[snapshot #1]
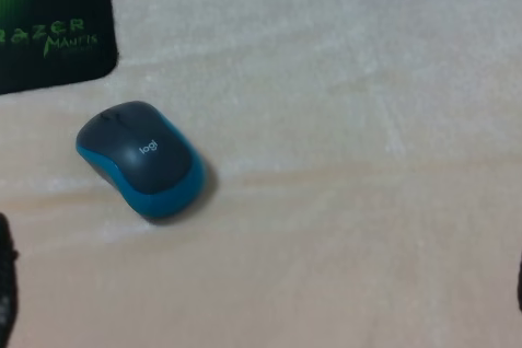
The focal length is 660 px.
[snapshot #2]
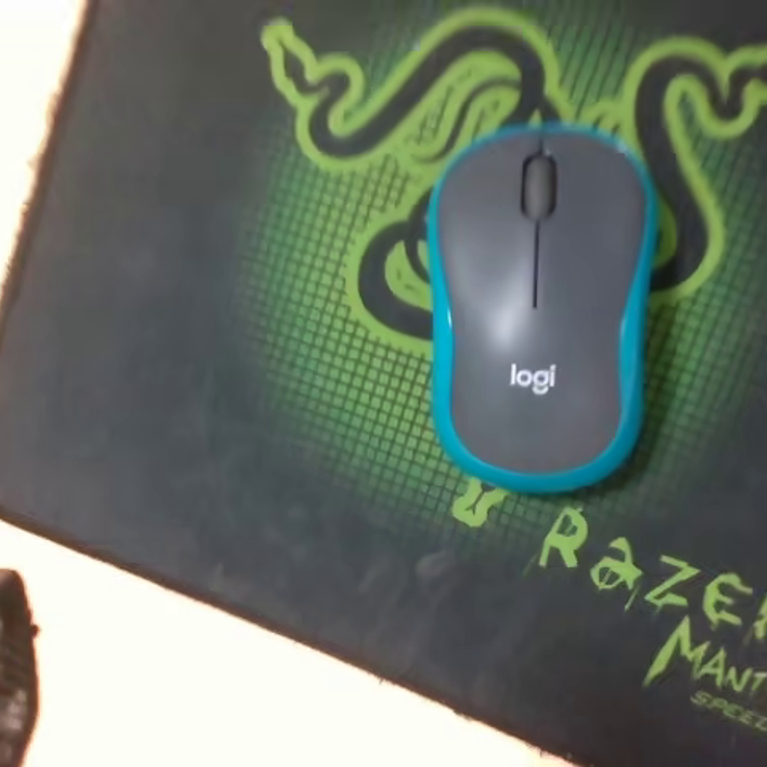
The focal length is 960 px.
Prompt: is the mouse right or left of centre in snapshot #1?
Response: left

